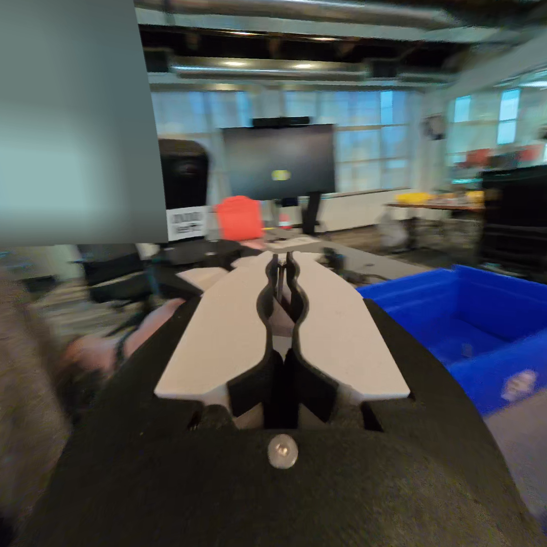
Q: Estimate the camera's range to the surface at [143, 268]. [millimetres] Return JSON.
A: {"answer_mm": 2269}
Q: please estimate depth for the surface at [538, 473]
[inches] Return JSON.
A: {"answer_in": 9.2}
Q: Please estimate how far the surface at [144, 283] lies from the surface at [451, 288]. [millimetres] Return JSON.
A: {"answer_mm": 1944}
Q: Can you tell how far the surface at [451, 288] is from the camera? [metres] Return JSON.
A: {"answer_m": 0.494}
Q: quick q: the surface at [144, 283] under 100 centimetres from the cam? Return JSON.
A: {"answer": false}
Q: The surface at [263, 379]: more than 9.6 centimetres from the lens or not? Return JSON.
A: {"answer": false}
